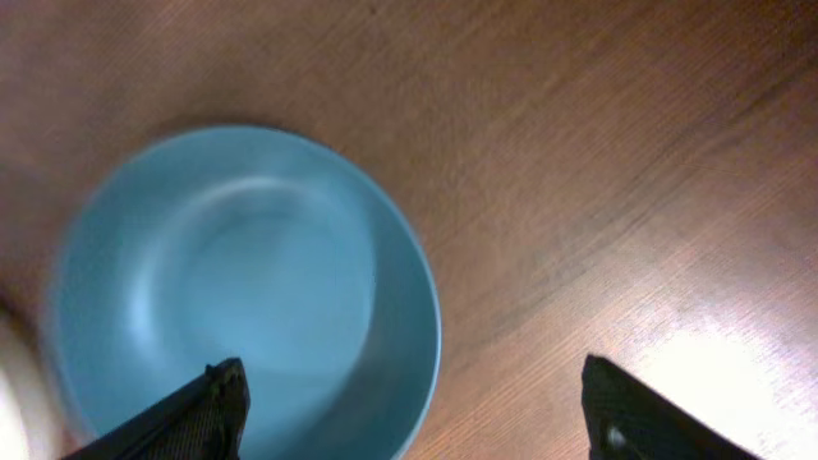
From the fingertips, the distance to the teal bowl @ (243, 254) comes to 18.8 centimeters.
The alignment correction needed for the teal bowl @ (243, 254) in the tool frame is 10.0 centimeters to the left and 4.9 centimeters down.
